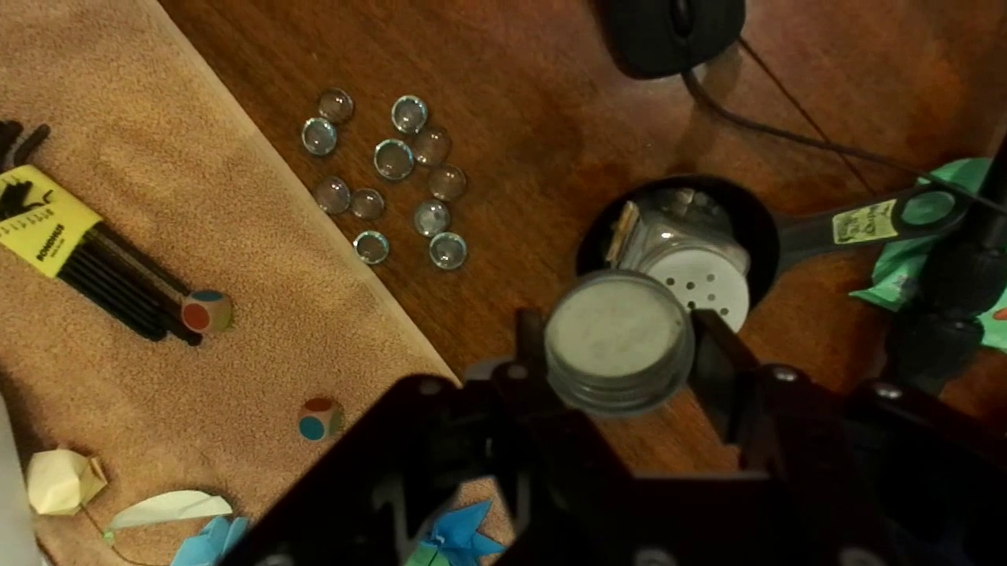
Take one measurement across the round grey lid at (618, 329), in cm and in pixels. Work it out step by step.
Real size ≈ 4.2 cm
Opposite edges: (618, 270), (618, 415)
Size in the image = 415 − 270 = 145 px
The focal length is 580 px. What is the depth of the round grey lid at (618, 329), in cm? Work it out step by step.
Distance = focal length × real size / size in the image = 580 × 4.2 / 145 = 16.8 cm
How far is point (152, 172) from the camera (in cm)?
32.3
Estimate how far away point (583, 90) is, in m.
0.29
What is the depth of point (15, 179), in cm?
31.8
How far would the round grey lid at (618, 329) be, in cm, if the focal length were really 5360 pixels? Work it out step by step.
Distance = focal length × real size / size in the image = 5360 × 4.2 / 145 = 155.3 cm
